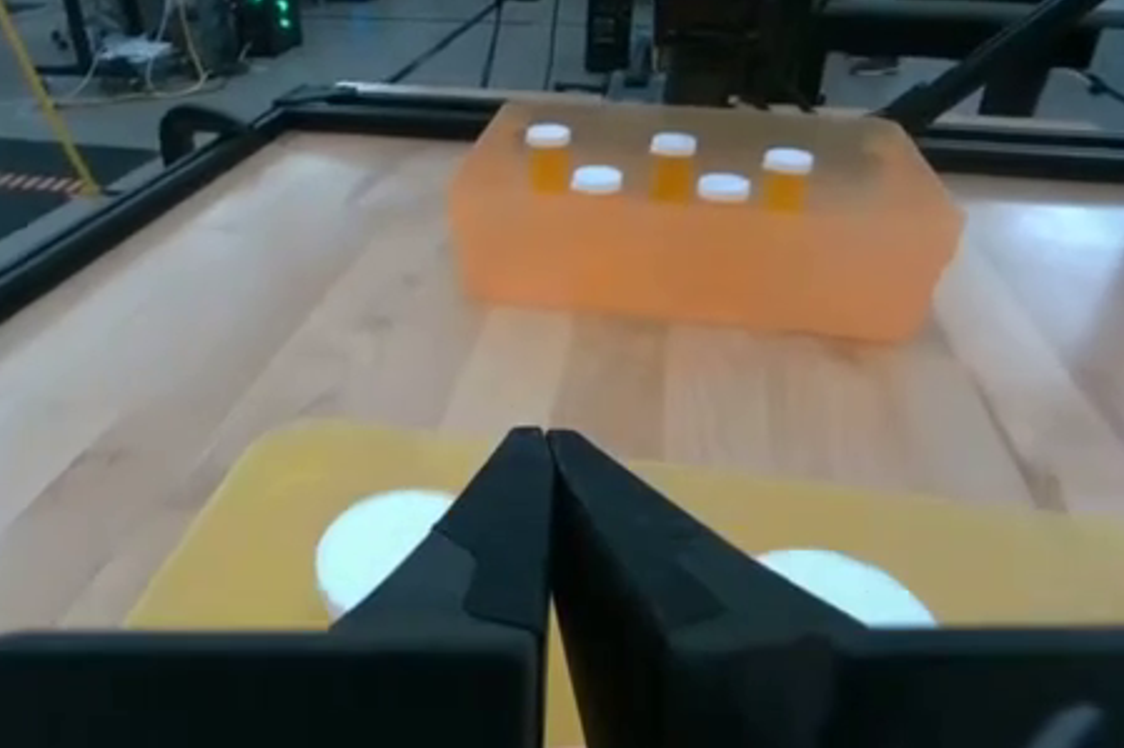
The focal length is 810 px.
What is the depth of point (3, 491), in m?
0.315
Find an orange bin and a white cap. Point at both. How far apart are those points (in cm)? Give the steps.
Orange bin: at (827, 271), depth ≈ 39.0 cm
White cap: at (599, 181), depth ≈ 43.1 cm
Offset in the image plane ≈ 11.5 cm
Depth offset = 43.1 − 39.0 = 4.1 cm
Total distance = √(offset in the image plane² + depth offset²) = √(11.5² + 4.1²) = 12.2 cm
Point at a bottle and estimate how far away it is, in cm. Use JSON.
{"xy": [549, 136], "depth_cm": 50.3}
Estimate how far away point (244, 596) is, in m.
0.196
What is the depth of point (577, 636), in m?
0.086
